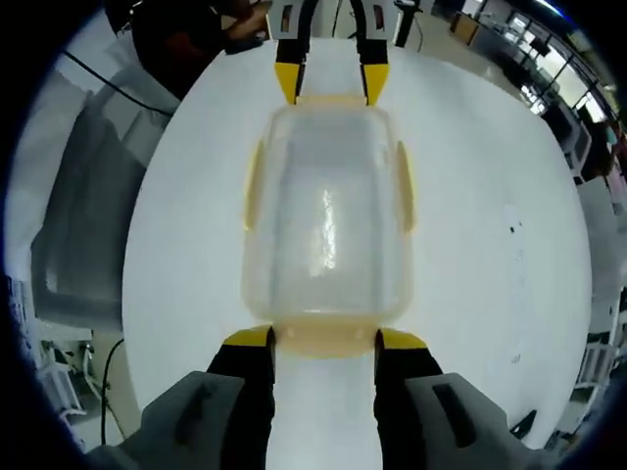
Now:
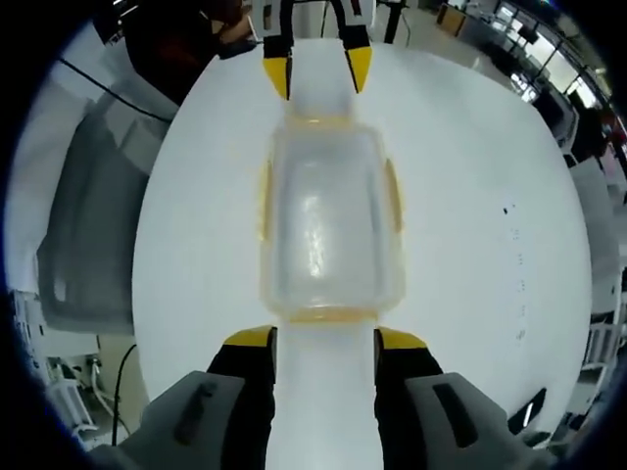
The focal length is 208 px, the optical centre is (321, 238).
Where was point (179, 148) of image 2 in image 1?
[176, 144]
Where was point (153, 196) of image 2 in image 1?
[147, 193]
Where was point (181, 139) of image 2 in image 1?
[179, 135]
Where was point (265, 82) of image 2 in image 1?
[269, 80]
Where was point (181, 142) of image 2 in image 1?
[179, 138]
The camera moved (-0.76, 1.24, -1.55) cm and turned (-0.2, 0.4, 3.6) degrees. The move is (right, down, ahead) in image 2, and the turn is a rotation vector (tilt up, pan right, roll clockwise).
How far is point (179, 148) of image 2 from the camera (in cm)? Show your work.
Match in image 1: (176, 144)
Lens distortion: too large to triangulate
Depth by eye ~ 25.9 cm
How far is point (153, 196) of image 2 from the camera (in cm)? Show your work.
Match in image 1: (147, 193)
Lens distortion: too large to triangulate
Depth by eye ~ 23.9 cm
